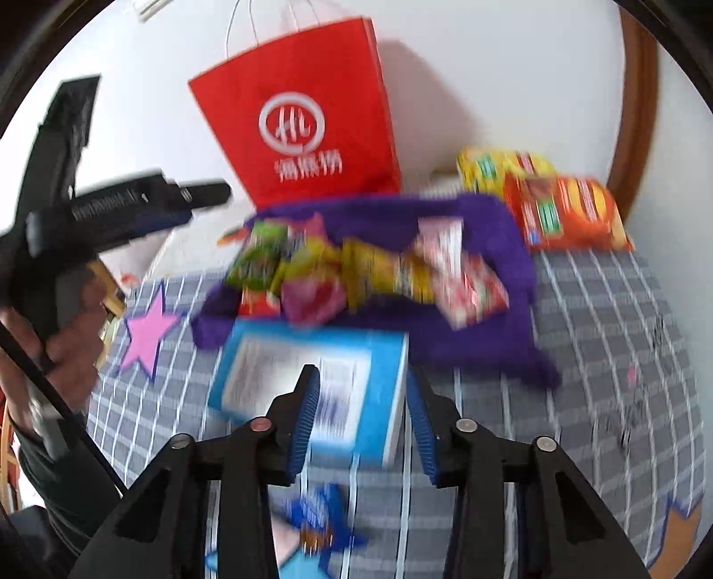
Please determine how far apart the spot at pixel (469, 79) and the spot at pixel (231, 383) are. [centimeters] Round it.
About 50 centimetres.
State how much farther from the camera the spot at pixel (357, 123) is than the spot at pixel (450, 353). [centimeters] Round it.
About 7 centimetres.
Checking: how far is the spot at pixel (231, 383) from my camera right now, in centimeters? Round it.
About 20 centimetres.
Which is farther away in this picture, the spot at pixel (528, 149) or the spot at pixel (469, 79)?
The spot at pixel (528, 149).
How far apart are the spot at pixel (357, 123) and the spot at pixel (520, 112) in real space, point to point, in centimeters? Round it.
About 29 centimetres.
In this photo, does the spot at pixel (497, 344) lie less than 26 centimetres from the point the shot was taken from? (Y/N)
Y.
